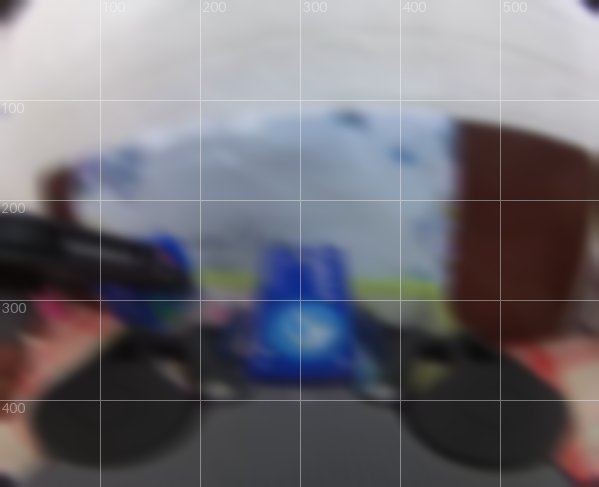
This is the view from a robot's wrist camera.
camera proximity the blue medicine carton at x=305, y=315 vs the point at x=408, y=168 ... The blue medicine carton at x=305, y=315.
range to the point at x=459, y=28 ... 17.7 cm.
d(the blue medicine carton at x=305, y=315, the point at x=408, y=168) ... 16.3 cm.
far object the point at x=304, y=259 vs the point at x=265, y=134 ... The point at x=265, y=134.
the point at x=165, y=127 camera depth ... 27.2 cm.
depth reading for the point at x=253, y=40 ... 22.4 cm.
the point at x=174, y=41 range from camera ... 23.4 cm.
